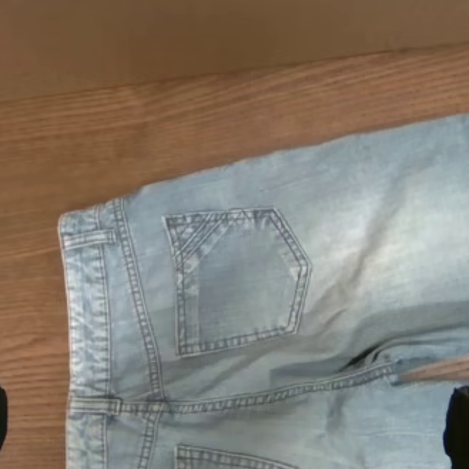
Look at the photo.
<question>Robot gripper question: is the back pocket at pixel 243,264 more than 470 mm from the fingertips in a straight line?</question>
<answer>nope</answer>
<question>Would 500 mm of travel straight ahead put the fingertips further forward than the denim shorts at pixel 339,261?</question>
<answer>yep</answer>
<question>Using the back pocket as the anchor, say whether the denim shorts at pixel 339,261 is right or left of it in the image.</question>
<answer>right</answer>
